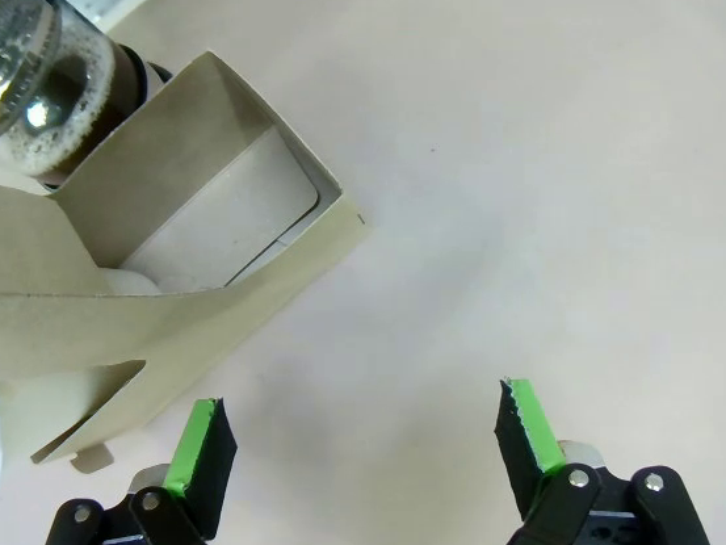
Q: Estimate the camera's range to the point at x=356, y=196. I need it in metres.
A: Its depth is about 0.253m.
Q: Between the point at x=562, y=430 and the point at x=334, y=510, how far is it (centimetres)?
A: About 13.0cm apart.
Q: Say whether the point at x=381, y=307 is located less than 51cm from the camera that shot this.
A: Yes.
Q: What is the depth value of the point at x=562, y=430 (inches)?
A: Approximately 8.9in.
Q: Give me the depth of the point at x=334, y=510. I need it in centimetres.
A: Its depth is about 23.7cm.
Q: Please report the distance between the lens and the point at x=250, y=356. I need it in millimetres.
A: I'd estimate 252mm.
